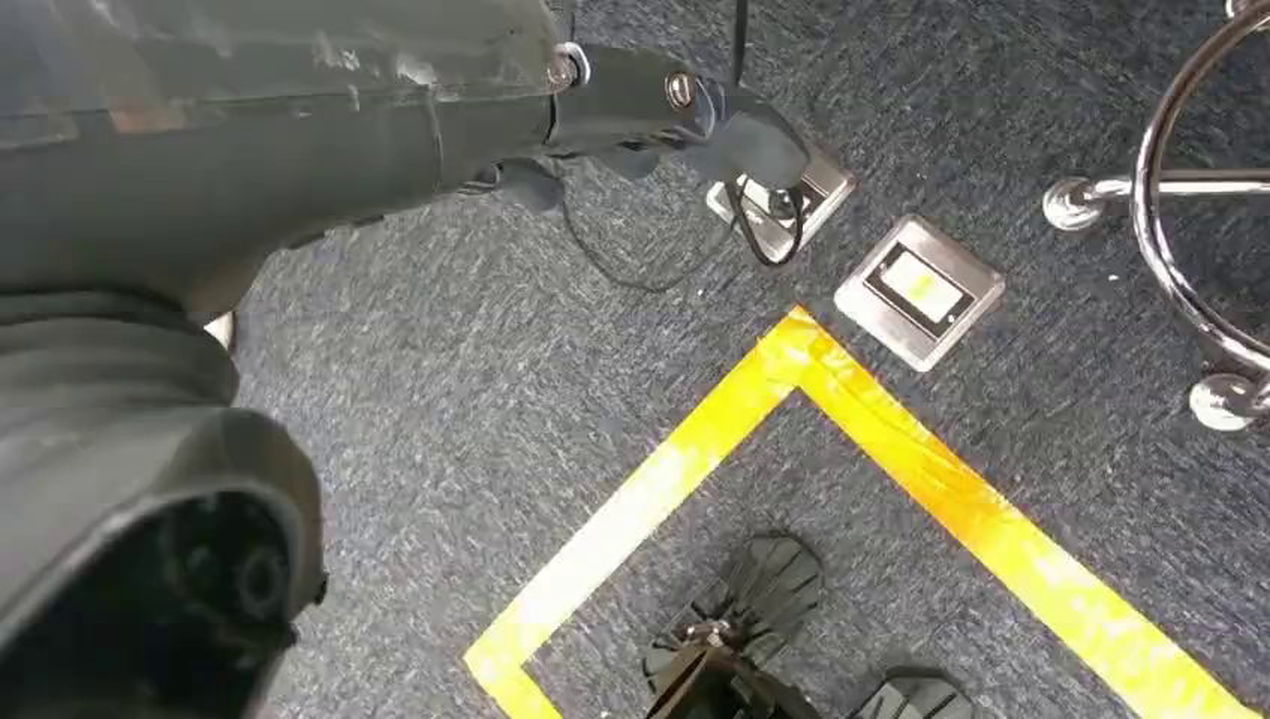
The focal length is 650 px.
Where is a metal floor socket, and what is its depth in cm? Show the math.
Position in the image: (918, 292)
Opposite edges: (870, 253), (966, 329)
Size in pixels = sqrt((966 - 870)^2 + (329 - 253)^2) = 122 px
Actual size: about 11.6 cm
Depth = focal length * actual size / size in pixels = 650 * 11.6 / 122 = 61.8 cm
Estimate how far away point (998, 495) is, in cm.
60.0
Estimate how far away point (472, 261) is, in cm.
82.0
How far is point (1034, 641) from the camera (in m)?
0.58
